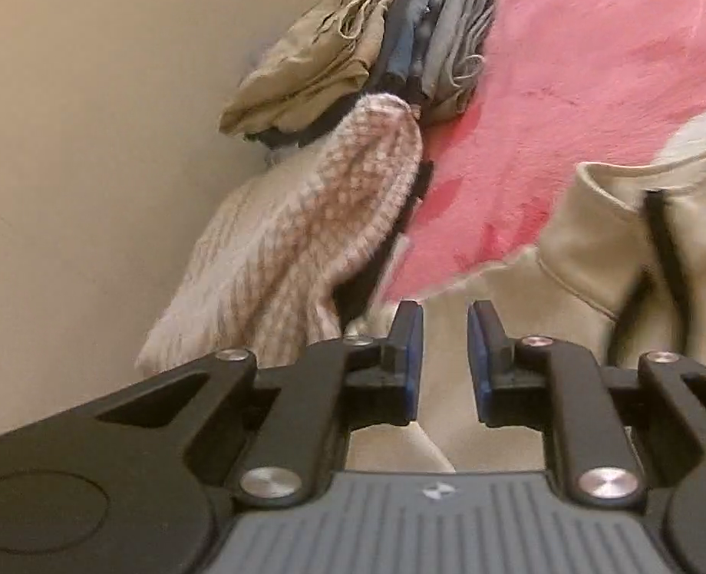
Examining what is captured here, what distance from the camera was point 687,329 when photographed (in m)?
0.242

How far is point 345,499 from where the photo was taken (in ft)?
0.208

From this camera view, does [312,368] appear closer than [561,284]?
Yes

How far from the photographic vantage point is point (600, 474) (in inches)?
2.45

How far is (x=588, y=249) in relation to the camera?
0.294m

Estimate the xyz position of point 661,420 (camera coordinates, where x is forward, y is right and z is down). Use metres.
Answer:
(0.075, 0.045, 0.021)

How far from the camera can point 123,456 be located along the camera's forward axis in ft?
0.222

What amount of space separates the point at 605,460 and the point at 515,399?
33 millimetres

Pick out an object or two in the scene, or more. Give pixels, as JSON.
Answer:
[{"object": "pink-red blanket", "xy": [621, 37]}]

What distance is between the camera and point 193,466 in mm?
72

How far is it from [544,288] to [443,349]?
0.240ft

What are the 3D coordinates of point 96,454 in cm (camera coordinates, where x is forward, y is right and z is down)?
(6.8, -3.4, 2.2)

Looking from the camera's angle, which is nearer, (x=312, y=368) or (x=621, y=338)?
(x=312, y=368)

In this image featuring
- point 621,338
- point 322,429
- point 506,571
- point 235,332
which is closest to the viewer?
point 506,571

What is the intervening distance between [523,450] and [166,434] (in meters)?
0.254

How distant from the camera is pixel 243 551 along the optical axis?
0.055m

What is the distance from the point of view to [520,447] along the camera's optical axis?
0.291m
